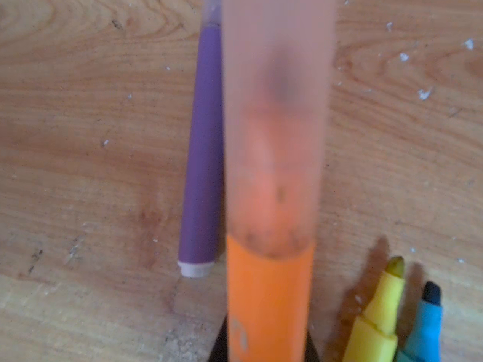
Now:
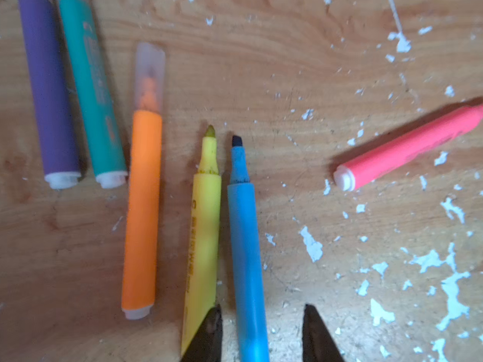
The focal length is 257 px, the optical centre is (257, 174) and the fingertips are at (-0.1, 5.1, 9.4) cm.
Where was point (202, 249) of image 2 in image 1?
out of view
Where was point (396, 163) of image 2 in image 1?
out of view
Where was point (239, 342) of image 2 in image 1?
out of view
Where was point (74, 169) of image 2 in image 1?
[208, 260]
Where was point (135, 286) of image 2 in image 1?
out of view
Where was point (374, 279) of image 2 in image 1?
out of view
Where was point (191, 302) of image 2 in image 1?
out of view
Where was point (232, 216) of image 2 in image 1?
out of view
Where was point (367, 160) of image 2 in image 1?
out of view
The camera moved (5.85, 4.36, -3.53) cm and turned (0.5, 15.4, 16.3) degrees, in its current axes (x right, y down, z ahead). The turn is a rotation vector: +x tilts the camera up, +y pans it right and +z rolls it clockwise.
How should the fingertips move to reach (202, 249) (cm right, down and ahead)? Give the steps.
Match in image 1: out of view, so can't triangulate
Estimated depth ≈ 13.3 cm
Right of the camera ≈ -2.9 cm
Down from the camera ≈ 3.6 cm
Offset = (right, down, depth) − fingertips = (-2.9, 3.6, 13.3) − (-0.1, 5.1, 9.4) = (-2.8, -1.5, 3.9) cm
Between the fingers? no
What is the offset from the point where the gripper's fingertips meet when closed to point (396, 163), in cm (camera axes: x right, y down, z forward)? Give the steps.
Match in image 1: out of view, so can't triangulate
Estimated depth ≈ 15.3 cm
Right of the camera = (x − centre x) × depth ÷ focal length = (396 − 257) × 15.3 ÷ 257 = 8.3 cm
Down from the camera = (y − centre y) × depth ÷ focal length = (163 − 174) × 15.3 ÷ 257 = -0.7 cm
Offset = (right, down, depth) − fingertips = (8.3, -0.7, 15.3) − (-0.1, 5.1, 9.4) = (8.4, -5.8, 5.9) cm
Between the fingers? no
